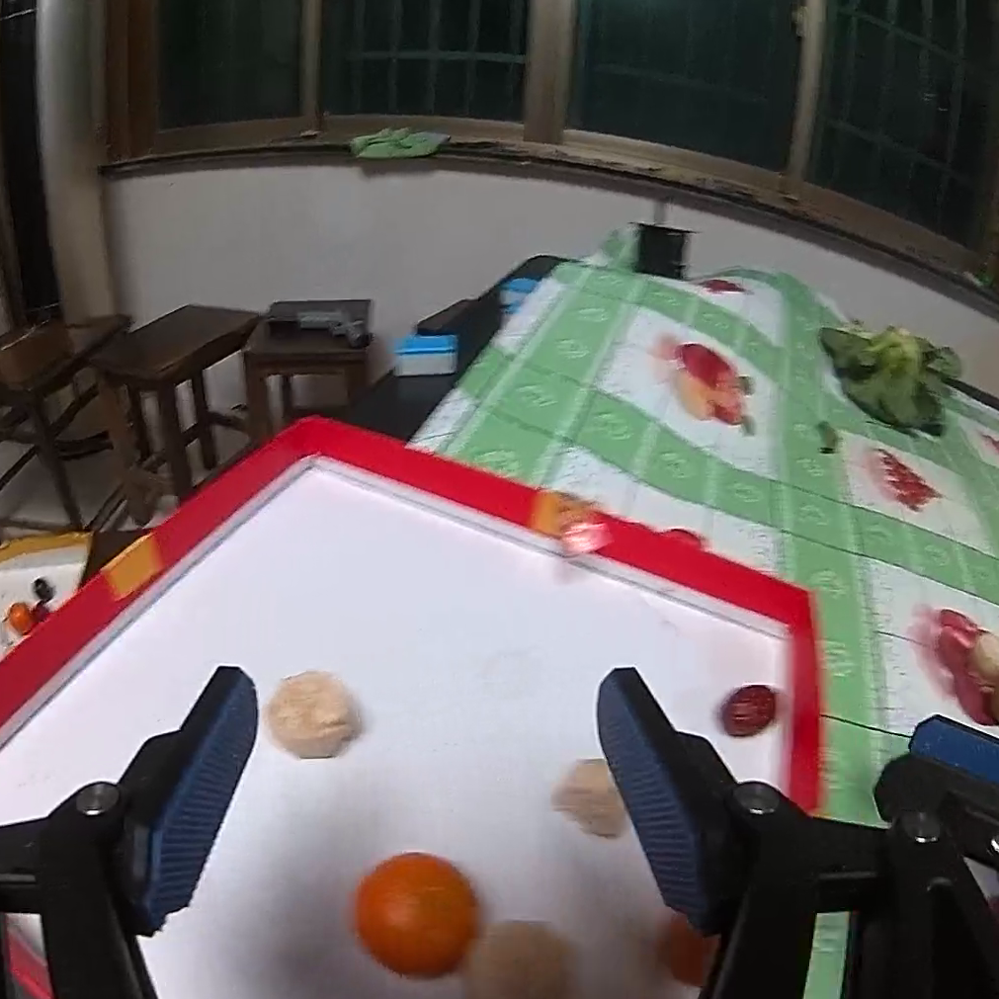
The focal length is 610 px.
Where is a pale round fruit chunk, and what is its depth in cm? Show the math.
Location: (310, 714)
Edges: (291, 677), (331, 756)
Size in the image = √((331 - 291)² + (756 - 677)²) = 89 px
Real size ≈ 2.8 cm
Depth = focal length · real size / size in the image = 610 · 2.8 / 89 = 19.2 cm
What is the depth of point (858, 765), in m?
0.192
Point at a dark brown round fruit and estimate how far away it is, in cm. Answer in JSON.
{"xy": [749, 710], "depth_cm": 19.6}
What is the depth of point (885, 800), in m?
0.104
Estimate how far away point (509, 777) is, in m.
0.186
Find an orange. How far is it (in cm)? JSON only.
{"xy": [414, 898], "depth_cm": 12.5}
